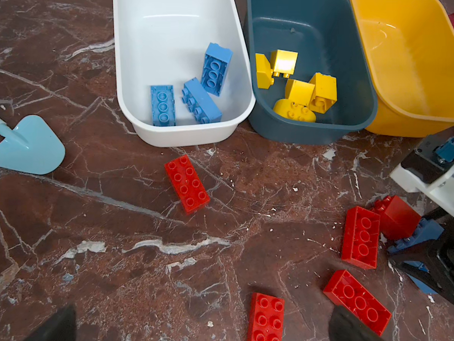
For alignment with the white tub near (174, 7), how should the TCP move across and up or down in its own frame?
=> left: 4 cm; up: 13 cm
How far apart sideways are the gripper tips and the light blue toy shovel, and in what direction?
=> left: 21 cm
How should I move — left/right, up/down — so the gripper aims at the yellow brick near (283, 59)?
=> right: 13 cm; up: 6 cm
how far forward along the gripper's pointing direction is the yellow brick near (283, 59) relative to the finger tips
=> roughly 35 cm
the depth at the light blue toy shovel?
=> roughly 32 cm
